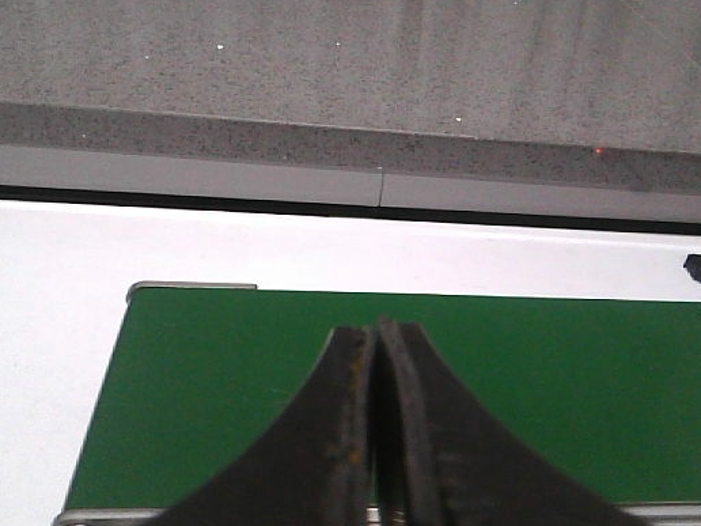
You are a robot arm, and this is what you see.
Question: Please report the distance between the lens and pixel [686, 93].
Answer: 687 mm.

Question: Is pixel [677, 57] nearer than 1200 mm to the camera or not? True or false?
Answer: True.

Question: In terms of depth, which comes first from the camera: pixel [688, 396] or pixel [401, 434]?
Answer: Pixel [401, 434].

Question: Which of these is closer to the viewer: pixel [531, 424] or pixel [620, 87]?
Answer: Pixel [531, 424].

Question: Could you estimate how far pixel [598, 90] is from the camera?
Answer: 673 mm.

